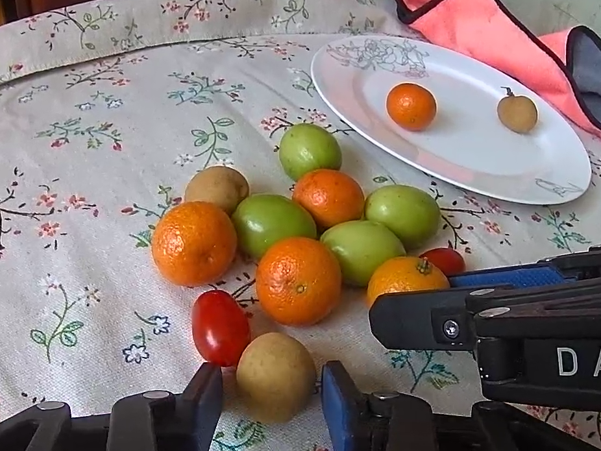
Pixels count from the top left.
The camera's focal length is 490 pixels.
[request] In the picture, would the floral cloth seen at column 10, row 180 be moved right or left to get to the small orange fruit seen at column 298, row 273?
1) right
2) left
[reply] 1
[request] Imagine someone sliding the floral cloth seen at column 10, row 180 over to the green fruit seen at column 359, row 244. Right or left, in the image?
1) right
2) left
[reply] 1
[request] To get to the small orange fruit seen at column 298, row 273, must the white plate seen at column 468, row 150 move right or left in the picture?
1) left
2) right
[reply] 1
[request] To land on the small orange fruit seen at column 298, row 273, should the floral cloth seen at column 10, row 180 move up or down on screen?
1) down
2) up
[reply] 1
